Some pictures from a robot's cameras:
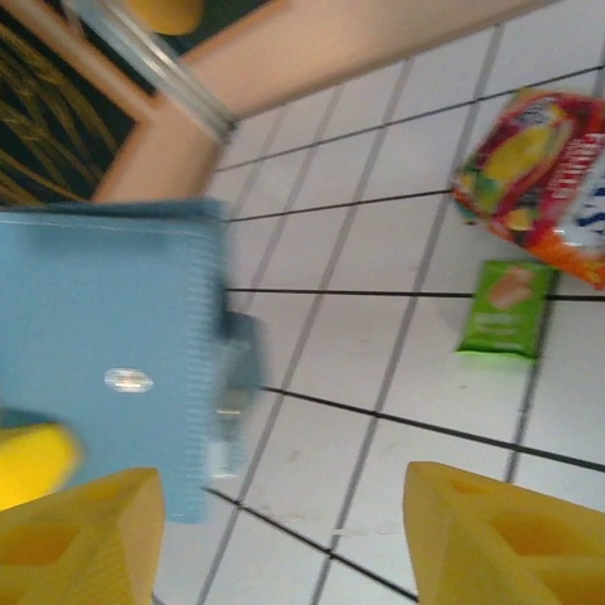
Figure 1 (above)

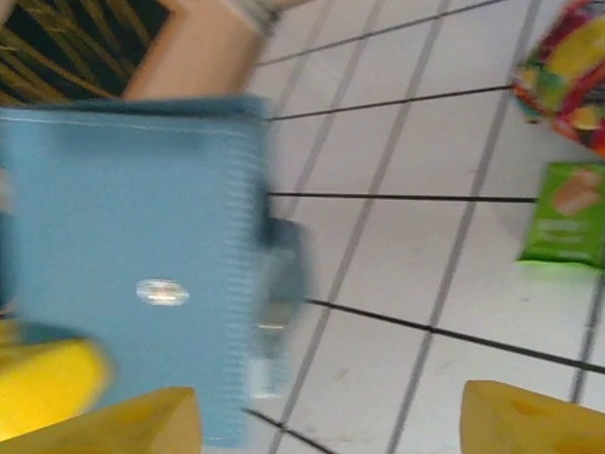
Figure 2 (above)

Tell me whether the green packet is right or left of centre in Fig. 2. Right.
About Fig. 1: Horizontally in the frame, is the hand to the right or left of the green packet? Left.
